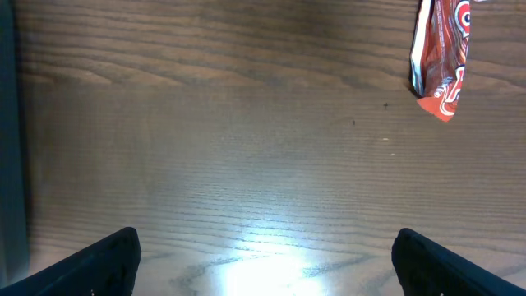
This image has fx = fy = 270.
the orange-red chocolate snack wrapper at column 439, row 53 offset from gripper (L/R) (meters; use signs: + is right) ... +0.179
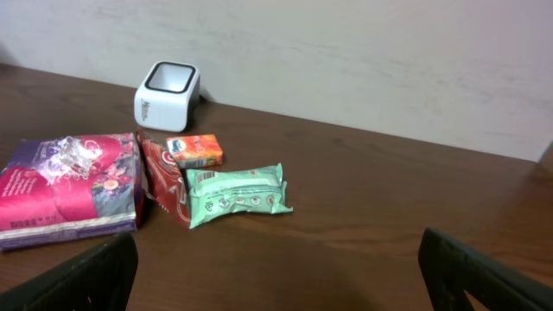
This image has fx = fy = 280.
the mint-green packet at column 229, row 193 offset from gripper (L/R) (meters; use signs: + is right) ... -0.052
